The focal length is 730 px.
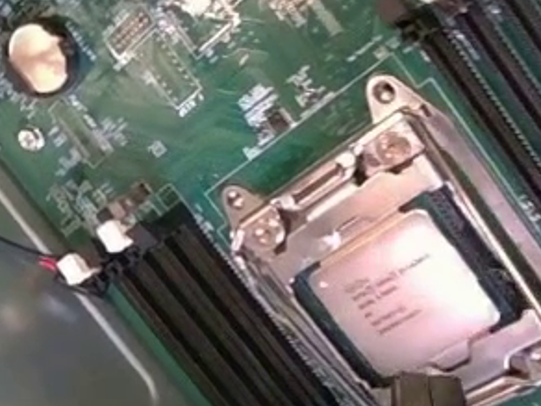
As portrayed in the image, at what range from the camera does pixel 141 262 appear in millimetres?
234

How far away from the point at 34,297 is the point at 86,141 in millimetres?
50

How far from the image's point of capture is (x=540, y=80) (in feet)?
0.55

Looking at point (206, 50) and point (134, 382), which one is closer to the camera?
point (206, 50)

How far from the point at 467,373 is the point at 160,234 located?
0.10 meters

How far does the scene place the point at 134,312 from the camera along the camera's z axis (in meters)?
0.25

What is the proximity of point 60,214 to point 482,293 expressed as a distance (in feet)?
0.45

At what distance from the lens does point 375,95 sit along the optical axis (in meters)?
0.19

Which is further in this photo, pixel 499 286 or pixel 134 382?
pixel 134 382

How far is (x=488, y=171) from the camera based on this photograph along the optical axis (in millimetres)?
181

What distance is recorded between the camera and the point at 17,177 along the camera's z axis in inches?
9.79

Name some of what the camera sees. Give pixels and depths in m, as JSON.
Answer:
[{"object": "cpu", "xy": [401, 280], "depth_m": 0.195}, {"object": "round coin battery", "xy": [41, 54], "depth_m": 0.220}, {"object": "green motherboard", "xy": [245, 101], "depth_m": 0.205}]

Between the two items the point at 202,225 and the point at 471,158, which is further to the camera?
the point at 202,225

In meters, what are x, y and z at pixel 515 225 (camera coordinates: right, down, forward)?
(0.063, 0.006, 0.182)

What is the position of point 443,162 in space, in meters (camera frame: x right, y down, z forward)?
(0.045, -0.011, 0.184)

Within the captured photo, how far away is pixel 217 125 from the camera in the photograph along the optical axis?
21.1 cm

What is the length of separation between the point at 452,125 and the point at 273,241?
0.06m

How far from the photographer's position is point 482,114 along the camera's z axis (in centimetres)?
17.4
